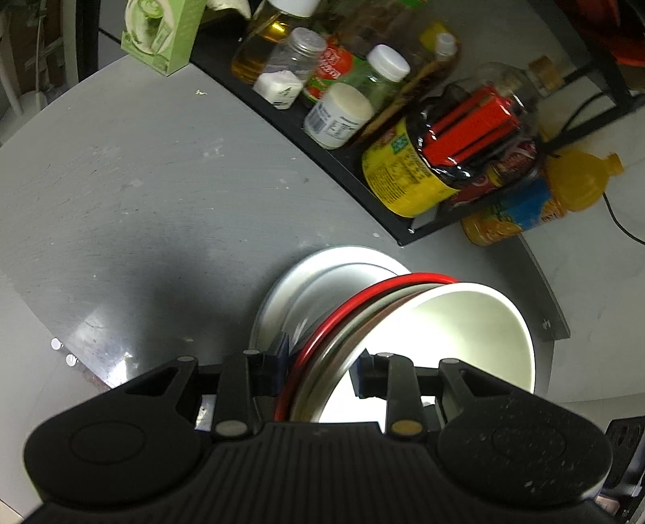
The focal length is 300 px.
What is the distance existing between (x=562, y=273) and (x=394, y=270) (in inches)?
18.30

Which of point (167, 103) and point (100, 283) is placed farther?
point (167, 103)

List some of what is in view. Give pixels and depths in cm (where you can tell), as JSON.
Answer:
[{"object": "grey table", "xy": [141, 201], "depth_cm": 21.3}, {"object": "red-rimmed dark bowl", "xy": [403, 278]}, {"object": "black rack", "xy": [322, 161], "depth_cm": 30.5}, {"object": "white bowl", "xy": [443, 330], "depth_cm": 18.7}, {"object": "white plate", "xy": [322, 262], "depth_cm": 23.2}, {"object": "red-handled soy bottle", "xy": [443, 161], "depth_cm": 24.4}]

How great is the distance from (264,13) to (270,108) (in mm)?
107

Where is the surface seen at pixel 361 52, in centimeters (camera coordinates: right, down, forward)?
(4.1, -21.1, 23.4)

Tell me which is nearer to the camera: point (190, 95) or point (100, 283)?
point (100, 283)

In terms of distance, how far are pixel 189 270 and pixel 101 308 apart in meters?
0.08

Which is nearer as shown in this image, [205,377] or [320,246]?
[205,377]

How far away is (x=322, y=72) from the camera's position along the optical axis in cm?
26.9

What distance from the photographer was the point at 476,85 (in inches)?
7.73

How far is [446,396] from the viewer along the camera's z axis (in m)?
0.08

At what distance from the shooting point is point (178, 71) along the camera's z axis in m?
0.25

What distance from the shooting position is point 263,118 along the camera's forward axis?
0.965 feet

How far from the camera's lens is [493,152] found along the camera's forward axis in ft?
0.75

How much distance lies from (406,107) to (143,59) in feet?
0.97

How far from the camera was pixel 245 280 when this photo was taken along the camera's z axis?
24.4 centimetres

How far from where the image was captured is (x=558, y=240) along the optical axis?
41.8 cm

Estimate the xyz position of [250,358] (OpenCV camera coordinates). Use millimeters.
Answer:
(-25, 32, 104)
